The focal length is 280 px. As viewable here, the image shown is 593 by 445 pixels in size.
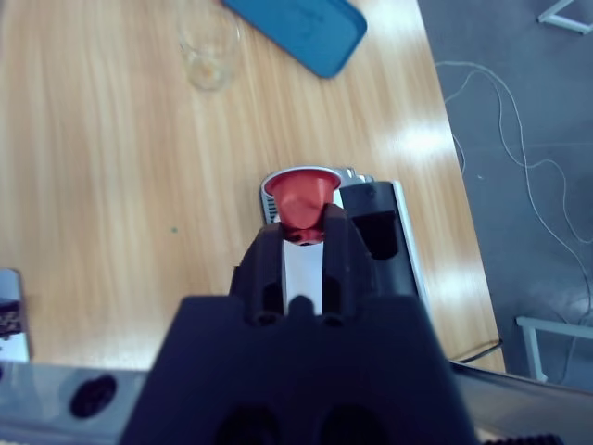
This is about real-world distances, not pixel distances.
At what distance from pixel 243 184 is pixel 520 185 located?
6.320ft

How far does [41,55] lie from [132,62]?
11.1cm

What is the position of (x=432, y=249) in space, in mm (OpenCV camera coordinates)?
(231, 27, 493)

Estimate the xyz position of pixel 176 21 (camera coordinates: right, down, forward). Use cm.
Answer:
(-18.7, -31.4, 39.9)

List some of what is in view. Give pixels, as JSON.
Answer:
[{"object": "small red coffee capsule", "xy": [305, 198]}]

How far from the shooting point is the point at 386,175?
1.579 ft

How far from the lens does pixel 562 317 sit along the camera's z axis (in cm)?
166.5

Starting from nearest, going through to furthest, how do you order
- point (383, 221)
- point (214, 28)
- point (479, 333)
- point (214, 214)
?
point (383, 221) < point (214, 214) < point (214, 28) < point (479, 333)

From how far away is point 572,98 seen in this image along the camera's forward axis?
1.991 m

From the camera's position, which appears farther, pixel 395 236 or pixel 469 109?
pixel 469 109

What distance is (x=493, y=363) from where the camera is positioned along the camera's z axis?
50.3cm

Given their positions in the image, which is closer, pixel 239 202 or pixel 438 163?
pixel 239 202

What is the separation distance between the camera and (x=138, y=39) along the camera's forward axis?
14.93 inches

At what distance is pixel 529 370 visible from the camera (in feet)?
5.027

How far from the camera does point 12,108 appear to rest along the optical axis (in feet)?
1.049

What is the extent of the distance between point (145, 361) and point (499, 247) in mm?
1806

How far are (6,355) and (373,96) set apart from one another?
2.041ft

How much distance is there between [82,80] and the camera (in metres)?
0.350
